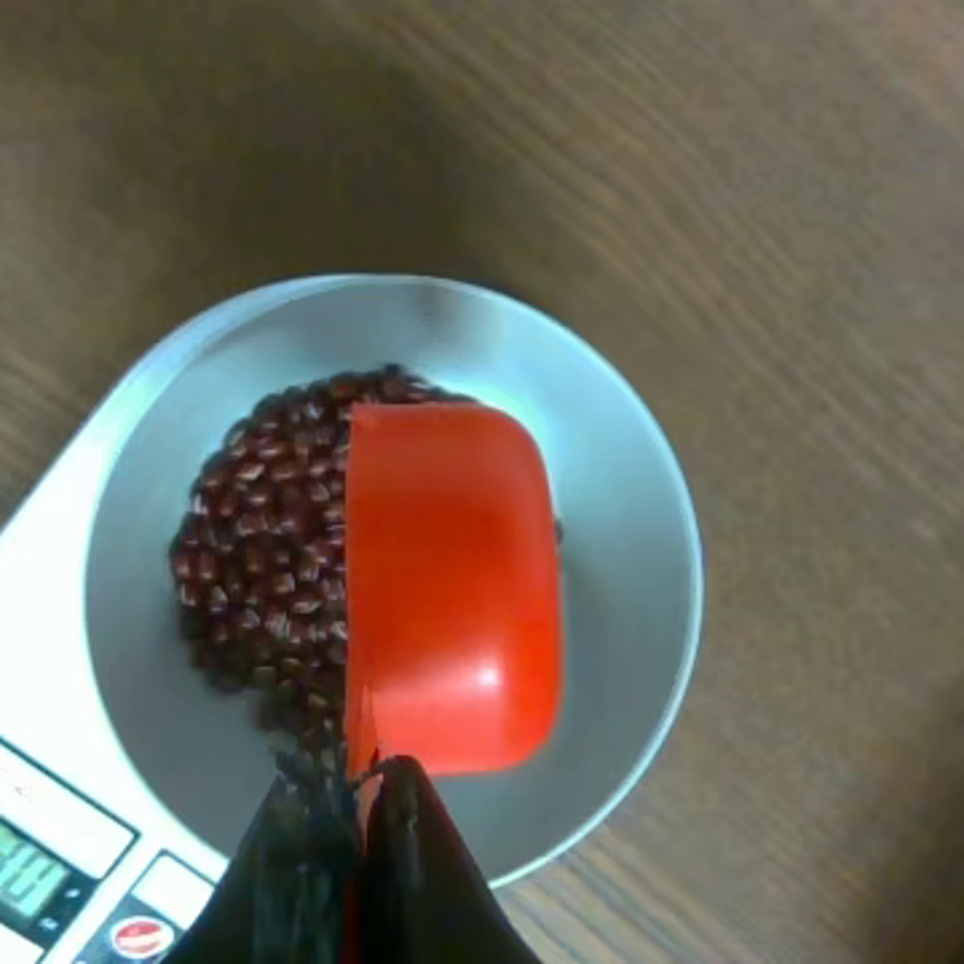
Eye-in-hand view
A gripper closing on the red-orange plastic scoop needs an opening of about 3 cm.
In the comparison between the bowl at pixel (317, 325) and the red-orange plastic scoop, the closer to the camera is the red-orange plastic scoop.
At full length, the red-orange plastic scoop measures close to 5 cm.
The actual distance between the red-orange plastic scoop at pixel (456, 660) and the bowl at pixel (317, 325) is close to 8 cm.
